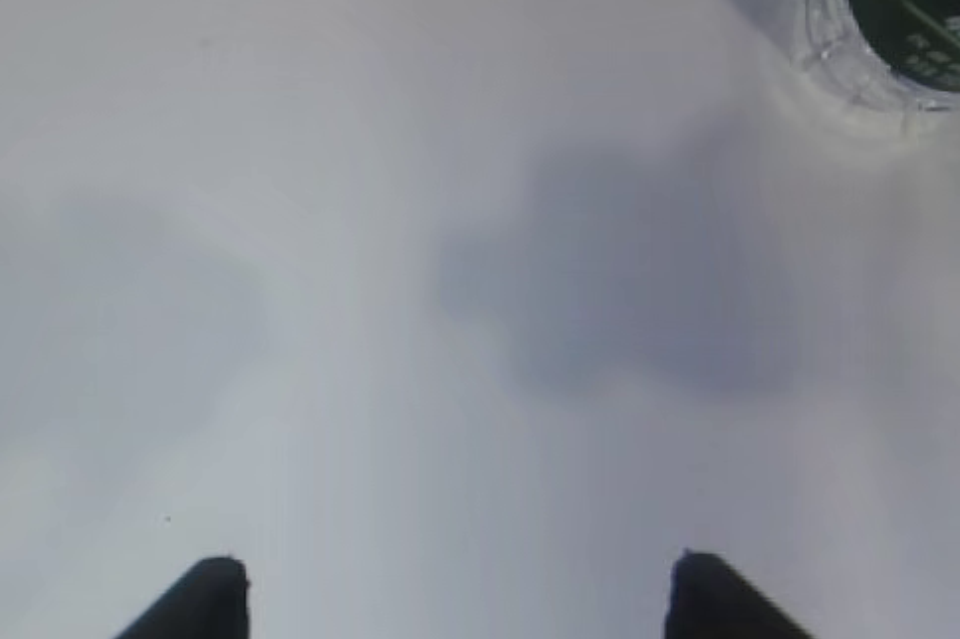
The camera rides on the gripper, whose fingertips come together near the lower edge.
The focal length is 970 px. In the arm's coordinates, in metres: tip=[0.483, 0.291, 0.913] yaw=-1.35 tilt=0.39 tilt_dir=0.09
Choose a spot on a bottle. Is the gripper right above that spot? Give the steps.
Bottle: at (931, 18)
Spot straight below the gripper: (422, 497)
Error right in the picture ≈ 0.107 m
Error up in the picture ≈ 0.110 m
Picture right, in the arm's axes = (cos(yaw), sin(yaw)) = (cos(-1.35), sin(-1.35)) = (0.219, -0.976)
Picture up, in the arm's axes = (-sin(yaw), cos(yaw)) = (0.976, 0.219)
Move = error right × picture right + error up × picture up = 0.107 × (0.219, -0.976) + 0.110 × (0.976, 0.219) = (0.131, -0.080) m
Target = tip + move = (0.483, 0.291) + (0.131, -0.080) = (0.614, 0.211) m
Length of the move = √(0.131² + (-0.080)²) = 0.153 m
Lined up (within 0.02 m)? 0.153 ≥ 0.02, so no
